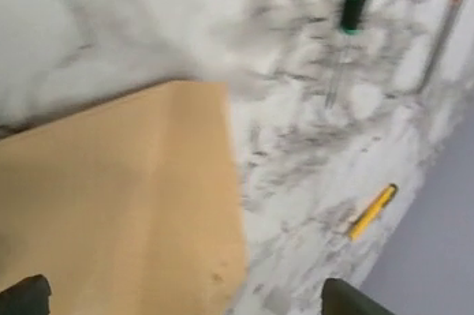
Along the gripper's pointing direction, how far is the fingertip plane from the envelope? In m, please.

0.041 m

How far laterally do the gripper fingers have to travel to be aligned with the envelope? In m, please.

left: 0.026 m

